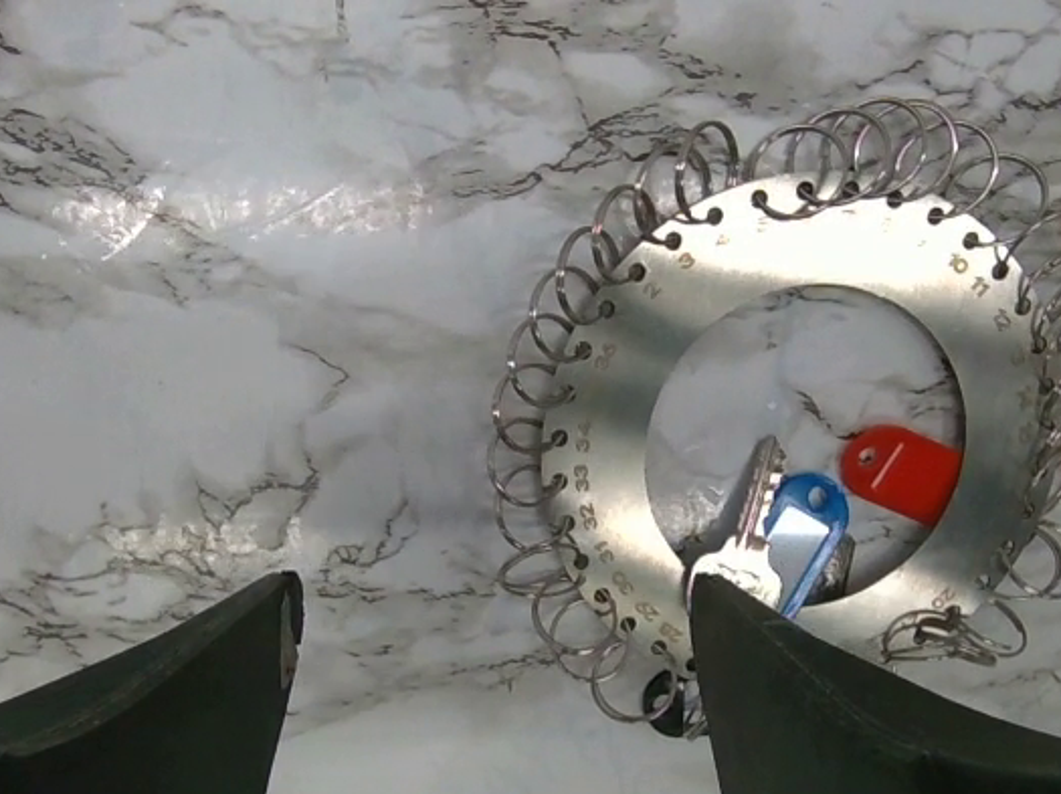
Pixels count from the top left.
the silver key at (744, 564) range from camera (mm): 217
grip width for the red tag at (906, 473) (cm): 2.1
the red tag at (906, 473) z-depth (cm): 21.4
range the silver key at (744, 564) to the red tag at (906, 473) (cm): 5.0
